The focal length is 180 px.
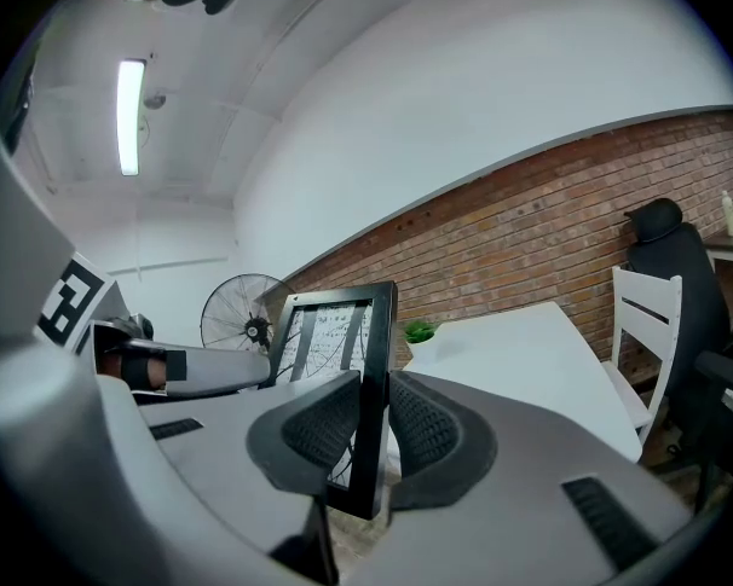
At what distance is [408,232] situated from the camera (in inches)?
40.81

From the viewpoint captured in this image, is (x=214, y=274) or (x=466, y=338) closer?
(x=466, y=338)

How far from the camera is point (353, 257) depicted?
133.3 centimetres

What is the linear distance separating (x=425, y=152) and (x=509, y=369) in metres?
0.975

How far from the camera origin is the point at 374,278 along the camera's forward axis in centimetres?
125.9

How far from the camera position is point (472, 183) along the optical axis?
2.487 feet

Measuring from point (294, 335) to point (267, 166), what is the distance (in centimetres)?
231.3

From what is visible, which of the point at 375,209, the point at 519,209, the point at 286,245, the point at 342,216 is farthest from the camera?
the point at 286,245

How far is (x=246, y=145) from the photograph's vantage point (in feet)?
5.274

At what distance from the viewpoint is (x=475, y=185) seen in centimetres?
75.1

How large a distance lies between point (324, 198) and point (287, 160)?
74.4cm

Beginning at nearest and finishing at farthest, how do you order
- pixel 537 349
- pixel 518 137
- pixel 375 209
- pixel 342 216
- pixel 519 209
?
pixel 537 349 → pixel 518 137 → pixel 519 209 → pixel 375 209 → pixel 342 216

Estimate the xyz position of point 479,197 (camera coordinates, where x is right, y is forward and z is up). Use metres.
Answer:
(0.562, 0.757, 0.473)

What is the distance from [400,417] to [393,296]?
7.8 centimetres

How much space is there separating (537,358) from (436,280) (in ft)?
2.206

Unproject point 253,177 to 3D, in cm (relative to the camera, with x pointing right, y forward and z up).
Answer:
(-146.3, 189.9, 146.4)

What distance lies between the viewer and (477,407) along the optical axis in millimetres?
62

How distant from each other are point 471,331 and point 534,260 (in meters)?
0.460

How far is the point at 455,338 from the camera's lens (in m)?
0.744

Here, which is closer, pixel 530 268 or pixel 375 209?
pixel 530 268

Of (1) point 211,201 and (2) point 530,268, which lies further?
(1) point 211,201

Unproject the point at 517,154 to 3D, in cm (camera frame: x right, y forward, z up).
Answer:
(63.2, 51.4, 58.2)

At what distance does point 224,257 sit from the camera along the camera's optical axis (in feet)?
7.829
